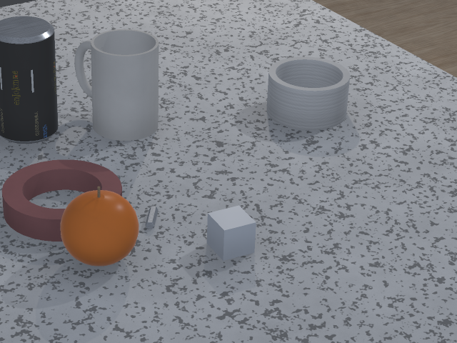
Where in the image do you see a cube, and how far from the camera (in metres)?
(230,232), 1.076 metres

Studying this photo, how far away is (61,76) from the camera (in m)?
1.417

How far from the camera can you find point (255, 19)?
1.594m

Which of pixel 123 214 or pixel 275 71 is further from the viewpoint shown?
pixel 275 71

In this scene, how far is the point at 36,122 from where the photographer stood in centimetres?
125.5

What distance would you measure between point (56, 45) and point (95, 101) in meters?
0.245

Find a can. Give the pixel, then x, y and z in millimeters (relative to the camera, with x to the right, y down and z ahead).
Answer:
(27, 80), at (-207, -94, 1228)

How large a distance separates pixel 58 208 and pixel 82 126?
17.3 cm

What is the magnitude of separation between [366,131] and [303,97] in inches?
3.24

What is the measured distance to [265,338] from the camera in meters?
0.989

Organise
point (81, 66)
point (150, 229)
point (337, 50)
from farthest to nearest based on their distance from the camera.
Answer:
point (337, 50)
point (81, 66)
point (150, 229)

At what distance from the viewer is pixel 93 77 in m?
1.267

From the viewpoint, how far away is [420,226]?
1.151 m

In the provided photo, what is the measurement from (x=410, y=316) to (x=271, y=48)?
1.883 feet

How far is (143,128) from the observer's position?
128.3cm

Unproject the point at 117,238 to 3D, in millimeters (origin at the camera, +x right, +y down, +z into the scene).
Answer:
(-97, 58, 1039)

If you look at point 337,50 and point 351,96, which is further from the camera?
point 337,50

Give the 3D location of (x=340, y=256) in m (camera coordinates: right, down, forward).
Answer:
(0.103, 0.078, 1.100)

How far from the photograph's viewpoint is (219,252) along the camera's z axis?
1.090 metres
